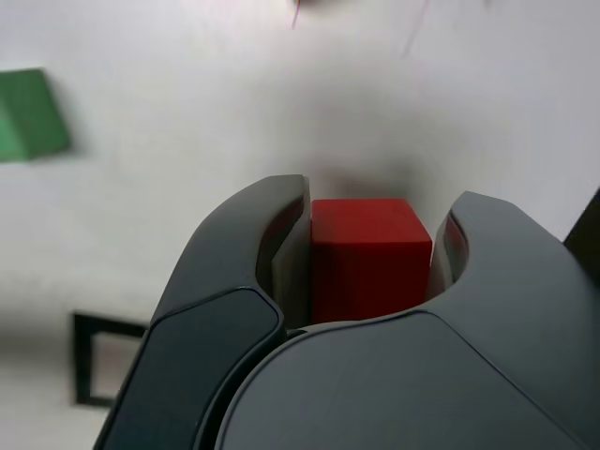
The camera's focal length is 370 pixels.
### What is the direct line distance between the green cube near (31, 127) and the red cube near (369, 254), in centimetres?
Approximately 18.4 centimetres

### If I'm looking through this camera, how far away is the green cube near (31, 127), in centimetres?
Approximately 18.6 centimetres

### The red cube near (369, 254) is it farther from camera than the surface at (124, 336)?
No

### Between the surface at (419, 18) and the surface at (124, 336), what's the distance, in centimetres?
Approximately 28.2 centimetres

